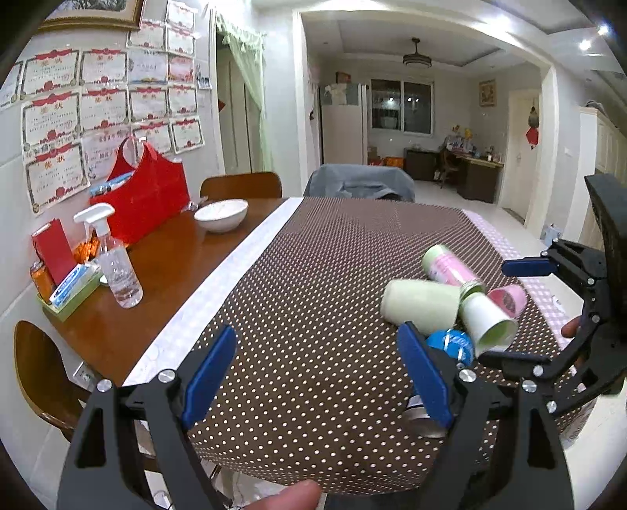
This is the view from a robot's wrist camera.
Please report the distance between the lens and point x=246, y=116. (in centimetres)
203 cm.
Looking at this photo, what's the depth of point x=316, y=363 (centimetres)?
29 cm.
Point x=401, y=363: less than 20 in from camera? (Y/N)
Y.
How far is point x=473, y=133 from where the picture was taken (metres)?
3.61 m.
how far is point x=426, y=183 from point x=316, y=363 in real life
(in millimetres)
4704 mm.
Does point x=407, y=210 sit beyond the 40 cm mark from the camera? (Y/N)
Y.
